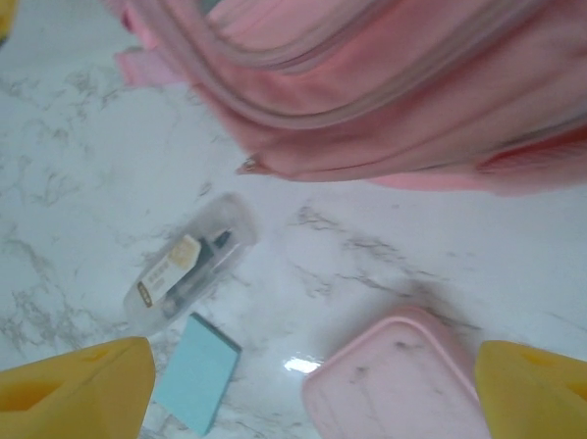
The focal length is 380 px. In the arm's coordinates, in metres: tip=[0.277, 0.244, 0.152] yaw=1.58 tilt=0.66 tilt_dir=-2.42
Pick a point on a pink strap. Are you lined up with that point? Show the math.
Pink strap: at (142, 67)
Where the gripper would land if it went straight down: (428, 275)
Offset right in the image ≈ -0.227 m
Offset up in the image ≈ 0.161 m
Image right, in the arm's axes = (cos(yaw), sin(yaw)) = (cos(1.58), sin(1.58)) = (-0.009, 1.000)
Image up, in the arm's axes = (-sin(yaw), cos(yaw)) = (-1.000, -0.009)
Move = offset right × image right + offset up × image up = -0.227 × (-0.009, 1.000) + 0.161 × (-1.000, -0.009) = (-0.159, -0.228) m
Target = tip + move = (0.277, 0.244) + (-0.159, -0.228) = (0.118, 0.016) m
Distance to move = √((-0.159)² + (-0.228)²) = 0.278 m
Lined up (within 0.02 m)? 0.278 ≥ 0.02, so no
